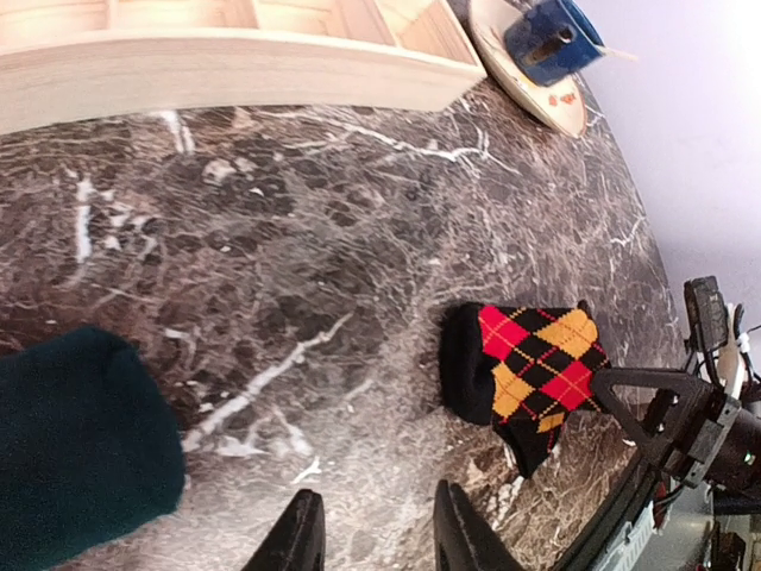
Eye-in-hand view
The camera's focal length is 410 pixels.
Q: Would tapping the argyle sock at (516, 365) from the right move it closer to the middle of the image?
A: yes
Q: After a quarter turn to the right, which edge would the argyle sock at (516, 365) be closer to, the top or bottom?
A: bottom
